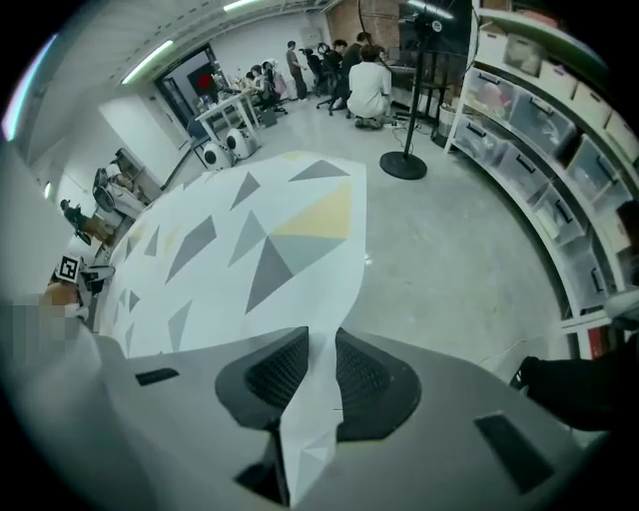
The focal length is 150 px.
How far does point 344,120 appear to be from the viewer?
5.616 ft

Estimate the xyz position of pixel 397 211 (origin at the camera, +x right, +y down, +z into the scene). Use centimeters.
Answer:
(52.2, -30.8, 93.7)

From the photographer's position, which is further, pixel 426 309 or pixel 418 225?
pixel 418 225

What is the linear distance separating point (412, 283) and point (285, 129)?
2.642 metres

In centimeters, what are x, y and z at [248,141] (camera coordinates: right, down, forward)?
(-90.5, -144.2, 151.3)

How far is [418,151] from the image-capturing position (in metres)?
1.184

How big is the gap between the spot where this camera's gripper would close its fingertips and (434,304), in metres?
0.849

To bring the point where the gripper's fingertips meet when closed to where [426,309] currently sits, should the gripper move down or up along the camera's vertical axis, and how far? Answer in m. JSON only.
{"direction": "down", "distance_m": 0.223}

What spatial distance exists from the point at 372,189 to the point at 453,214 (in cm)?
62.3

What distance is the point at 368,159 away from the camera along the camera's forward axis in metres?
1.220

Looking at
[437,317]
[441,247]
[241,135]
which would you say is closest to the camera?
[437,317]

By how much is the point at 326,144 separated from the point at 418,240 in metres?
1.407

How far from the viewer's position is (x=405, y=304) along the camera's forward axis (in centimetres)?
70.0

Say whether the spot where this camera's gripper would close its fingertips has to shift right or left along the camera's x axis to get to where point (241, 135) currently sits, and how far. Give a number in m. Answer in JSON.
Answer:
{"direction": "left", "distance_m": 0.955}

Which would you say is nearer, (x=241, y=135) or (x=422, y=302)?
(x=422, y=302)

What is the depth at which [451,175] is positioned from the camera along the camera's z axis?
3.260 ft

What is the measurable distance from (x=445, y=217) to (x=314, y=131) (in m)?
1.884

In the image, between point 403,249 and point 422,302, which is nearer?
point 422,302

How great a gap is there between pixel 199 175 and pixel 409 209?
9.634ft

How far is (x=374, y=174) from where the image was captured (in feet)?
3.672

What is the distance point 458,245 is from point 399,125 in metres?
1.720

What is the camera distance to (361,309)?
2.407ft

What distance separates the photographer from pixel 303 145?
1537 millimetres

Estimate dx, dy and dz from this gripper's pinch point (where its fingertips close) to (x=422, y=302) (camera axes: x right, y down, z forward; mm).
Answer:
(539, 189, 577)

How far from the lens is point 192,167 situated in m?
2.236

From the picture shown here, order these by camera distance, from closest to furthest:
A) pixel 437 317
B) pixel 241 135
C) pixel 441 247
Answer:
pixel 437 317, pixel 441 247, pixel 241 135

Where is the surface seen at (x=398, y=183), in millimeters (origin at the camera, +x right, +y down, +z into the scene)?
(609, -573, 1036)
